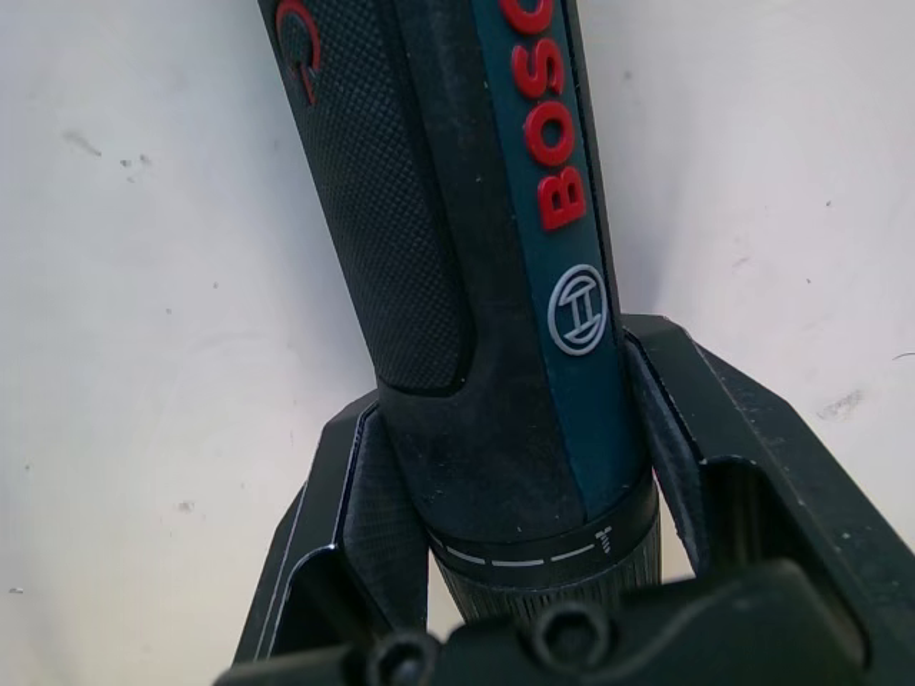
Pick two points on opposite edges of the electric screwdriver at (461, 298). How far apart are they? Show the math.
Real span ≈ 3.4 cm
Edges: (357, 316), (613, 274)
Span in pixels = √((613 - 357)² + (316 - 274)²) = 259 px
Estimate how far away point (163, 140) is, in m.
0.085
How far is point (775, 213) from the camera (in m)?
0.098
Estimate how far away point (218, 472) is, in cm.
11.4
